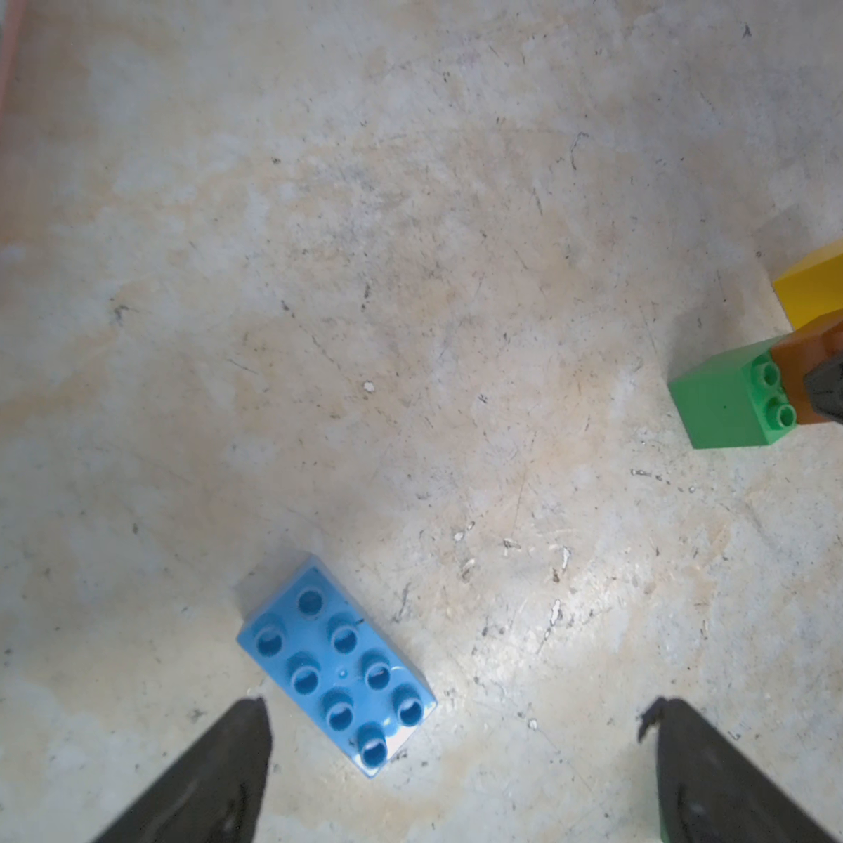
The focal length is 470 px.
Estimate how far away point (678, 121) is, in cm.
21.6
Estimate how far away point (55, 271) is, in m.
0.15
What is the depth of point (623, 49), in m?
0.21
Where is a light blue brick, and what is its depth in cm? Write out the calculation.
Position in the image: (336, 670)
Opposite edges: (273, 597), (406, 735)
Size in the image = sqrt((406 - 273)^2 + (735 - 597)^2) = 192 px
Actual size: about 6.2 cm
Depth = focal length * actual size / size in the image = 470 * 6.2 / 192 = 15.2 cm
